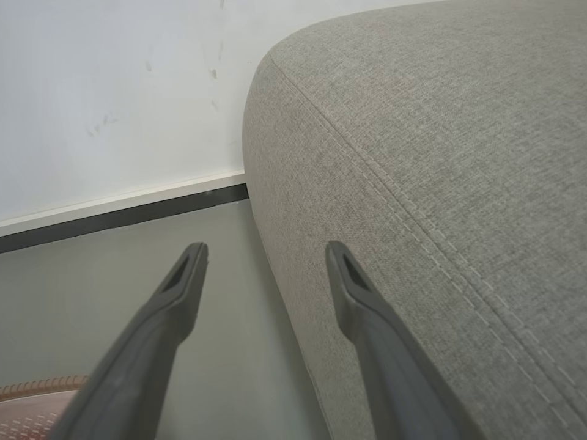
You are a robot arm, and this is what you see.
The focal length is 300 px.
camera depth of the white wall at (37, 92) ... 38.2 cm
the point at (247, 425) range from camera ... 32.9 cm
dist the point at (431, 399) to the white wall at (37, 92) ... 53.9 cm
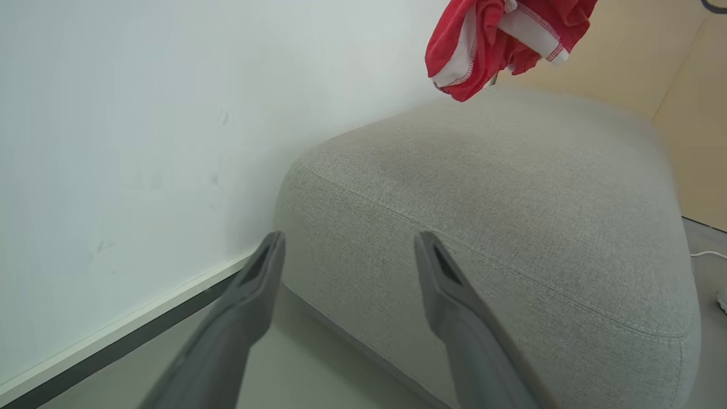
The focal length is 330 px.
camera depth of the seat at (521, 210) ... 39.0 cm
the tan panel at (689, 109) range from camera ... 117.5 cm
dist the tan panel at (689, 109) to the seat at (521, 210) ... 130.3 cm
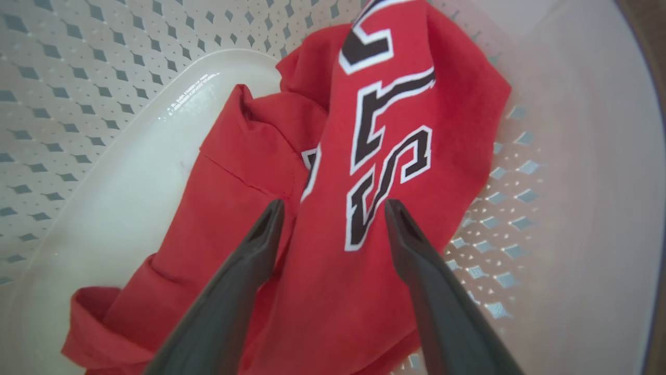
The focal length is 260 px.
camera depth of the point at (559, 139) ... 9.7 cm
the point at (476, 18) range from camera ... 9.7 cm
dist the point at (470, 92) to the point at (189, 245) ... 16.5 cm
